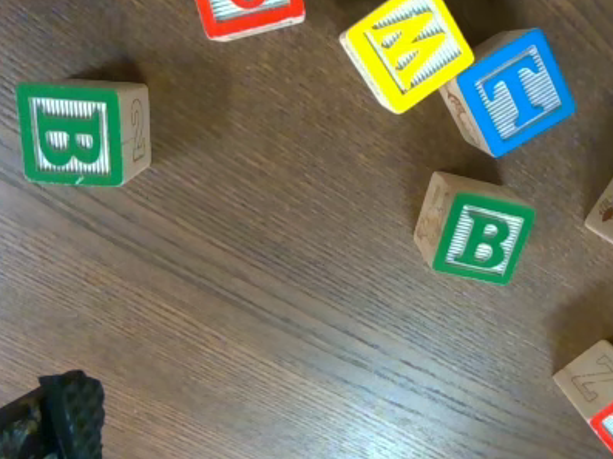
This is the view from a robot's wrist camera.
To decrease the gap between the blue-topped block seen at (x=508, y=96) and the yellow block seen at (x=408, y=50) by moving only the blue-topped block seen at (x=508, y=96), do I sweep it left or right in the image?
Answer: left
If the green block seen at (x=82, y=116) were moved across to the opposite side of the gripper, which way would it go in the image, right or left?
Answer: right
Is the green block seen at (x=82, y=116) the wrong answer to 'which is more to the right in this image, the green block seen at (x=82, y=116) or the blue-topped block seen at (x=508, y=96)?'
Answer: yes
